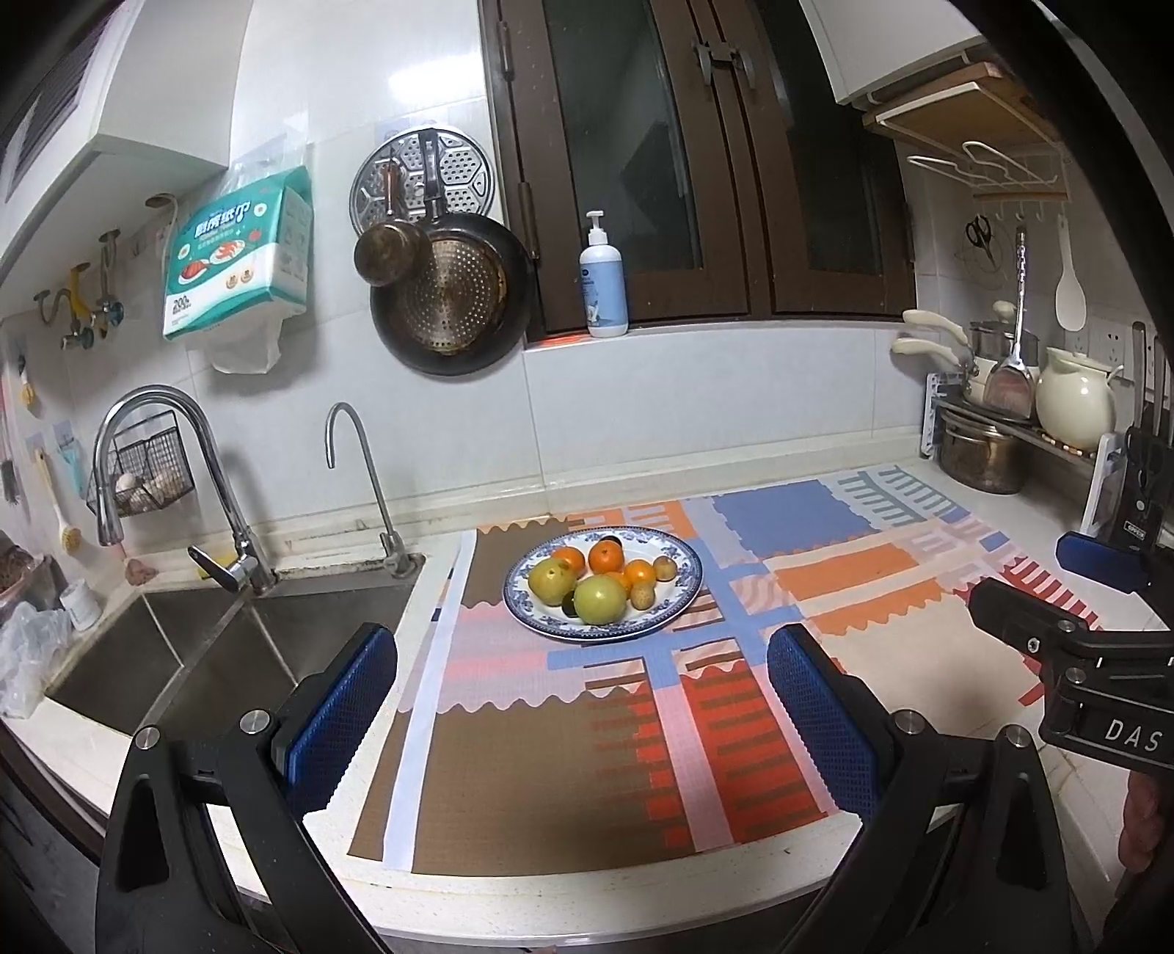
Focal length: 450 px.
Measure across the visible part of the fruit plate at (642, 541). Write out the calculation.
Real size ≈ 21.4 cm
Edges: (505, 584), (701, 584)
Size in pixels = 701 − 505 = 196 px
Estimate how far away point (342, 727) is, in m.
0.075
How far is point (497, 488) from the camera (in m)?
0.665
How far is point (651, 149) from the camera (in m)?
0.546
